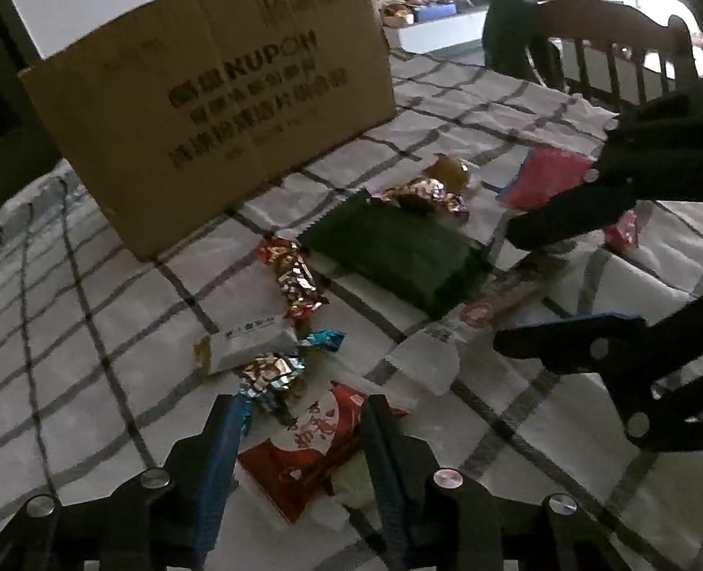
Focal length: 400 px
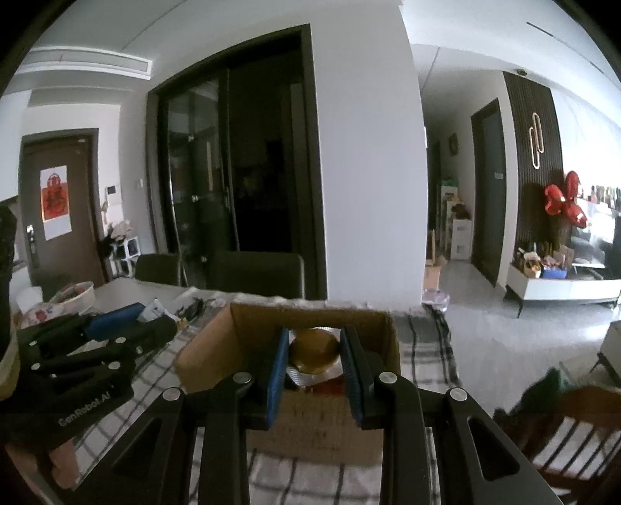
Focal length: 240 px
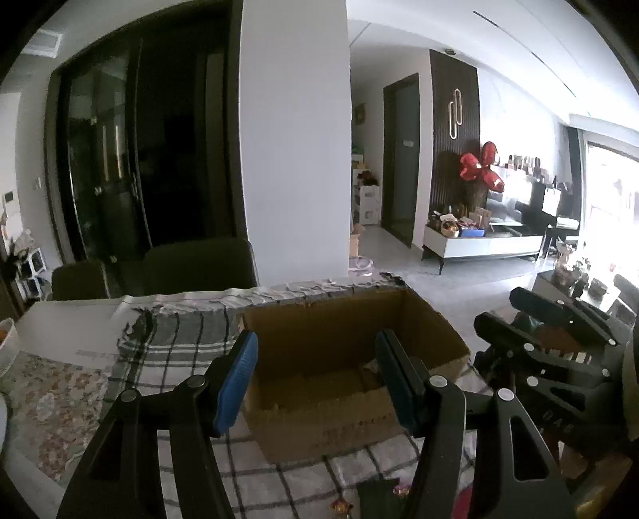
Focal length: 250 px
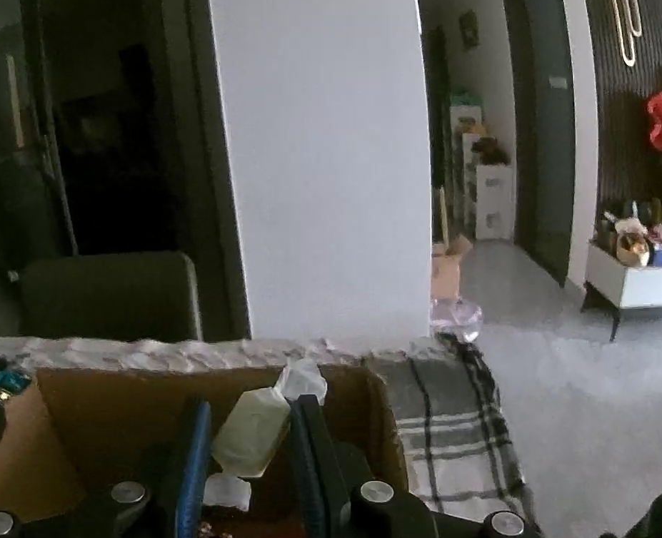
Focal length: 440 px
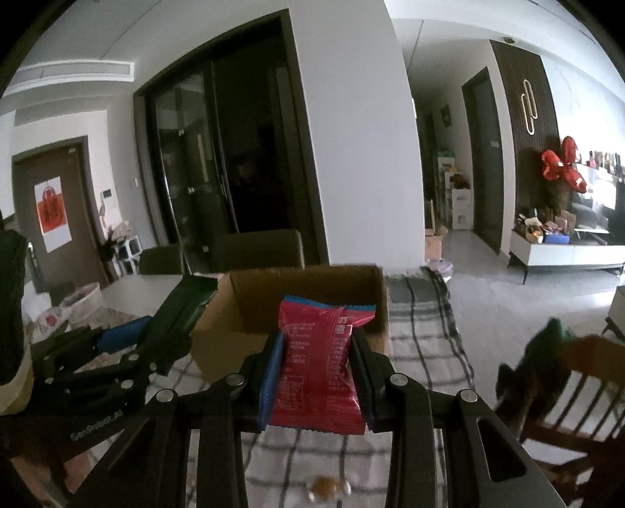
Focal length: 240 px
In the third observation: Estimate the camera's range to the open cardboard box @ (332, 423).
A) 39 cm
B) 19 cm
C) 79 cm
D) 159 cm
B
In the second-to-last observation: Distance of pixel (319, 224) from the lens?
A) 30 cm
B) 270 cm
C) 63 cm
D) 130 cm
D
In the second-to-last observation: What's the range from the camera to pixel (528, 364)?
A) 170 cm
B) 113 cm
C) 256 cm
A
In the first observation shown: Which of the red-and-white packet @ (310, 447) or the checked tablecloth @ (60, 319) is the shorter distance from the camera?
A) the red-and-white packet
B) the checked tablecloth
A
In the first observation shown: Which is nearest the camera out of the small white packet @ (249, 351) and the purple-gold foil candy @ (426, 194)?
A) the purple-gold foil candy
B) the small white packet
B
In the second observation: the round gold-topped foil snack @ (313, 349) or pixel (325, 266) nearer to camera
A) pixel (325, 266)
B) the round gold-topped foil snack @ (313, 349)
B
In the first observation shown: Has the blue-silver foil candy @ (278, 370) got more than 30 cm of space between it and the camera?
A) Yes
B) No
B
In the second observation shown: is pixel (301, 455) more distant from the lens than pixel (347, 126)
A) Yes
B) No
B
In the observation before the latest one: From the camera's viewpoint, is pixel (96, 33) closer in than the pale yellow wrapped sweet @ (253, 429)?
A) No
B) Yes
A
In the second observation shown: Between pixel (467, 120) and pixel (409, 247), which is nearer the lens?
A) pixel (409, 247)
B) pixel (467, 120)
A
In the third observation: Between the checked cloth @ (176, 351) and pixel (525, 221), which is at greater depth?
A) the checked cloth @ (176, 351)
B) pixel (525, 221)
B
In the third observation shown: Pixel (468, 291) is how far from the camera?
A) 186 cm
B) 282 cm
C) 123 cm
A
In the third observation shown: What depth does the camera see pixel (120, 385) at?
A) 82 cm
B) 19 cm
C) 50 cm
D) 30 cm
D
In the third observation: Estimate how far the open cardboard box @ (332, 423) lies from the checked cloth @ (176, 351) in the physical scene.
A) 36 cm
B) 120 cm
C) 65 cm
A
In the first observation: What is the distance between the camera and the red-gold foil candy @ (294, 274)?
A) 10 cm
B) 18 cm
B
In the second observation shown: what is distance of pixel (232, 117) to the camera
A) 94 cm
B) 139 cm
B
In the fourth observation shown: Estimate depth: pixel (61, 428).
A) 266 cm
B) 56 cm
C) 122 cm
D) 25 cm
D
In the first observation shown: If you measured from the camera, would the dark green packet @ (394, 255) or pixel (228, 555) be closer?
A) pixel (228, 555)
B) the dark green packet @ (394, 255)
A
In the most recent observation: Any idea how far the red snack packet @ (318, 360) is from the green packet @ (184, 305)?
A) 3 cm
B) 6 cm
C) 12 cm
C
